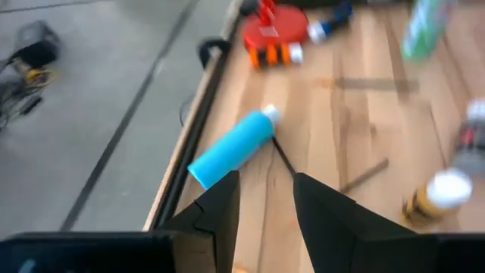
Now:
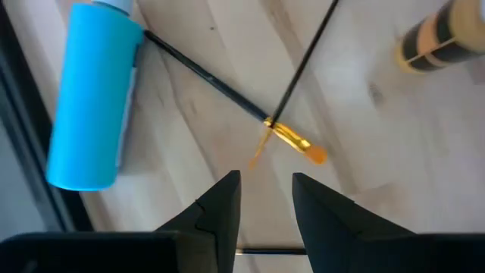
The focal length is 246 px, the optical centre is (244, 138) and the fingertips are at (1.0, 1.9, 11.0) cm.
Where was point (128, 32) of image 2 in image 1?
[267, 132]
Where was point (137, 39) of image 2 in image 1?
[268, 136]
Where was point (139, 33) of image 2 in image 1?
[270, 135]
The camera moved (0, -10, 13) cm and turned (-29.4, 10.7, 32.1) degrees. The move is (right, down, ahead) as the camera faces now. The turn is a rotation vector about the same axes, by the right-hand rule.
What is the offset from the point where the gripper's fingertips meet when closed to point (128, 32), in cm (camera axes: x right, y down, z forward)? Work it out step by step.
Match in image 1: (267, 132)
Lens distortion: small
Corrected for the turn = (267, 132) rotated by (29.4, -10.7, -32.1) degrees = (175, -2)
Disparity in x = 175 - 128 = 47 px
Pixels from centre = 175 - 244 = -69 px
Depth = (focal length * move right - pixels from centre * move ahead) / disparity = (246 * 0 - (-69) * 13) / 47 = (0 - (-897)) / 47 = 897 / 47 = 19.1 cm
Right of the camera = (x - centre x) * depth / focal length = (128 - 244) * 19.1 / 246 = -9.0 cm
Down from the camera = (y - centre y) * depth / focal length = (32 - 138) * 19.1 / 246 = -8.2 cm
From the fingertips = (right, down, depth) - fingertips = (-9.0, -8.2, 19.1) - (1.0, 1.9, 11.0) = (-10.0, -10.1, 8.1) cm
Between the fingers? no
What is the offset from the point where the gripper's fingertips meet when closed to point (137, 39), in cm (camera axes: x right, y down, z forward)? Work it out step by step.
Match in image 1: (268, 136)
Lens distortion: small
Corrected for the turn = (268, 136) rotated by (29.4, -10.7, -32.1) degrees = (179, 2)
Disparity in x = 179 - 137 = 42 px
Pixels from centre = 179 - 244 = -65 px
Depth = (focal length * move right - pixels from centre * move ahead) / disparity = (246 * 0 - (-65) * 13) / 42 = (0 - (-845)) / 42 = 845 / 42 = 20.1 cm
Right of the camera = (x - centre x) * depth / focal length = (137 - 244) * 20.1 / 246 = -8.7 cm
Down from the camera = (y - centre y) * depth / focal length = (39 - 138) * 20.1 / 246 = -8.1 cm
From the fingertips = (right, down, depth) - fingertips = (-8.7, -8.1, 20.1) - (1.0, 1.9, 11.0) = (-9.7, -10.0, 9.1) cm
Between the fingers? no
